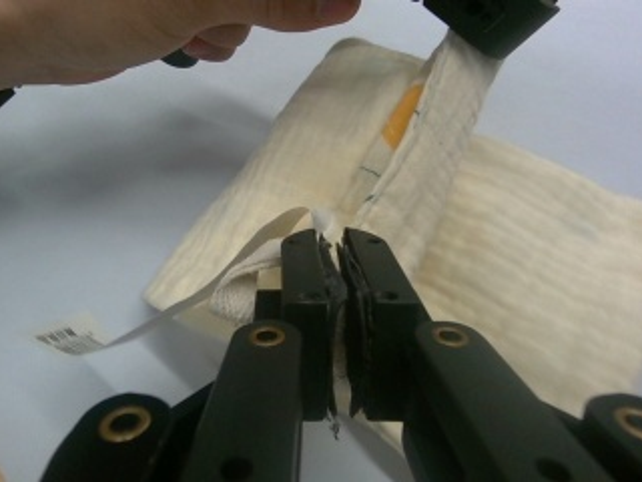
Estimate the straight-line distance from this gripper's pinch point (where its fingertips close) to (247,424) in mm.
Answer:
61

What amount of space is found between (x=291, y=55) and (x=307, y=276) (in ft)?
0.78

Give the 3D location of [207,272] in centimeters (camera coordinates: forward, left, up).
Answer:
(17.3, 4.6, -1.3)

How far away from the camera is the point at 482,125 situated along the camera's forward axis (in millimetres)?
242

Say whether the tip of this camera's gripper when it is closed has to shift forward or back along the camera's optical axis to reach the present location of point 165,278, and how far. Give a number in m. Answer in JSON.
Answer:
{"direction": "forward", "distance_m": 0.065}

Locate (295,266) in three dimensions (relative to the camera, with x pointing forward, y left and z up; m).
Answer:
(0.092, 0.006, -0.005)

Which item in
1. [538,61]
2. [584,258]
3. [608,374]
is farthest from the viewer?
[538,61]

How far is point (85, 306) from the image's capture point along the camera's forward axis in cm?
17.7

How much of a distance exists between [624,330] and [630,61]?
197 mm

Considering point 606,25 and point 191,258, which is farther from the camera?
point 606,25

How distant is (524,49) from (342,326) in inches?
10.68

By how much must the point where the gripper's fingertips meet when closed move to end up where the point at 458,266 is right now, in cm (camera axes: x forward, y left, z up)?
(6.2, -5.2, -0.1)

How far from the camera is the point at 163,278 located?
0.18 m

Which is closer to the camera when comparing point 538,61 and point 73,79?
point 73,79

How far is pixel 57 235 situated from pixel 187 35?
115mm

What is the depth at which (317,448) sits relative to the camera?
148 millimetres

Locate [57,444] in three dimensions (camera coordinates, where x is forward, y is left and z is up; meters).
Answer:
(0.146, 0.093, -0.072)

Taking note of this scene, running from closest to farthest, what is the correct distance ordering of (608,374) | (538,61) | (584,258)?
(608,374), (584,258), (538,61)

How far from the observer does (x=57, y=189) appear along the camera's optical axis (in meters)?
0.21

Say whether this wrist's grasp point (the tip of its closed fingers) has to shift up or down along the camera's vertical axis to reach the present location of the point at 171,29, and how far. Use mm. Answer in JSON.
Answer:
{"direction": "up", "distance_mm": 80}

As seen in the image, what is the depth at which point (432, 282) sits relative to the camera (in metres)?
0.17

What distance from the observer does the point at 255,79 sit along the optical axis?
27.0cm

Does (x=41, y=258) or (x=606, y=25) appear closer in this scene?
(x=41, y=258)

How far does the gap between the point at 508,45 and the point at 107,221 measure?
18.1 cm

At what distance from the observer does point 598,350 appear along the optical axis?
152 millimetres

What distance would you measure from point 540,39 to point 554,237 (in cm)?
17.6

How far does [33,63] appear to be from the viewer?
0.509ft
